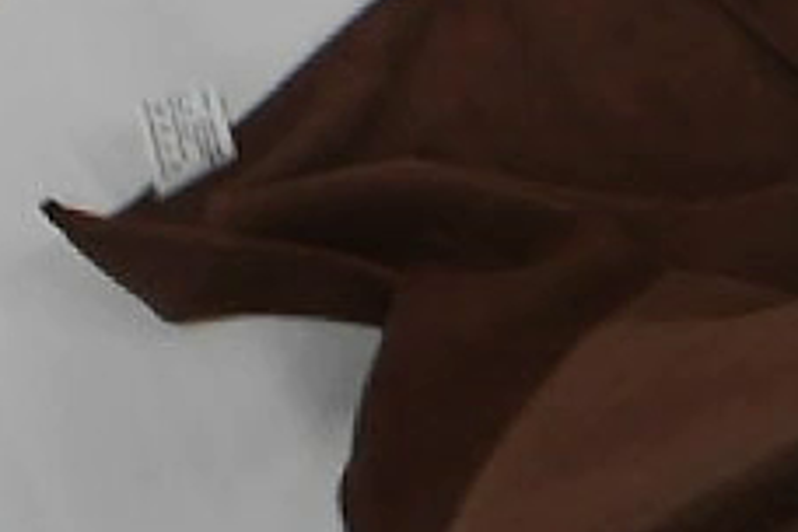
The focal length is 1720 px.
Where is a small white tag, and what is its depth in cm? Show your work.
Pixel: (183, 138)
Edge pixels: (148, 148), (231, 134)
Size in the image = sqrt((231 - 148)^2 + (148 - 134)^2) = 84 px
Actual size: about 2.6 cm
Distance = focal length * actual size / size in the image = 1720 * 2.6 / 84 = 53.2 cm
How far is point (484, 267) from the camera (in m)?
0.51
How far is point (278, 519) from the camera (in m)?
0.50
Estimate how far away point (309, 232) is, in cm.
51.3
